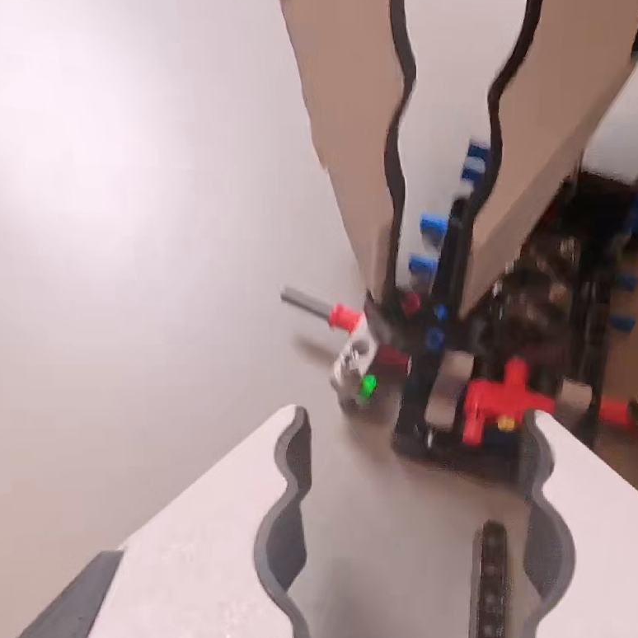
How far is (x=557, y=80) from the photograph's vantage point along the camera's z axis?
13.5cm

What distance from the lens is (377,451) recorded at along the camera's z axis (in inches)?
7.20

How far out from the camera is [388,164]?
0.15 m

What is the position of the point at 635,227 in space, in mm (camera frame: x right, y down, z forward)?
(103, -28, 215)

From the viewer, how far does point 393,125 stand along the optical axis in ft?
0.49

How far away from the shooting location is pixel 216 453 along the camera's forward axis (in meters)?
0.18

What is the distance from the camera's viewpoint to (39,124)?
231 millimetres

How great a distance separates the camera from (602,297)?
0.649 feet

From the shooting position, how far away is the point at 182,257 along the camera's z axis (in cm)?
21.1

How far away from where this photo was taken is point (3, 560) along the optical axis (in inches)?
6.40
